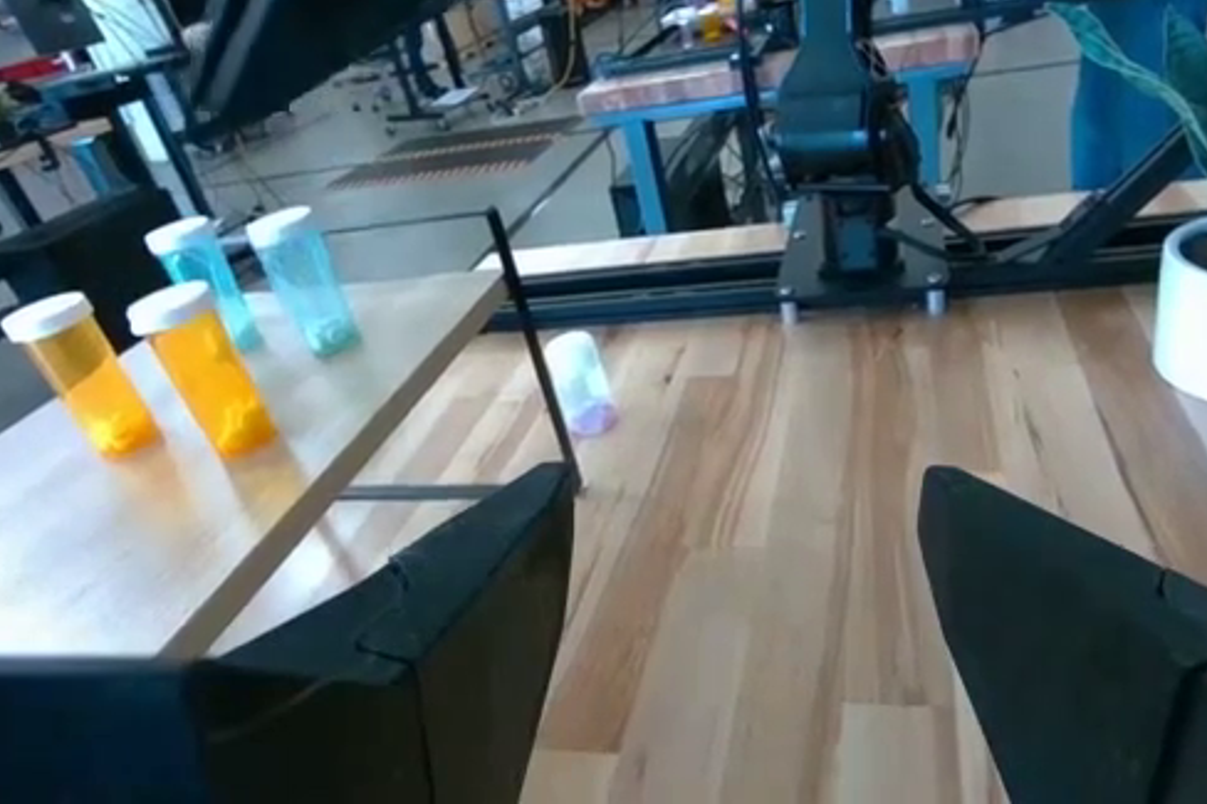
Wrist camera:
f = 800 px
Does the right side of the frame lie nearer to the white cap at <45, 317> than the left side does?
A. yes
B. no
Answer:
B
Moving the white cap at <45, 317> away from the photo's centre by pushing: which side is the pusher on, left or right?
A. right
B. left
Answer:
A
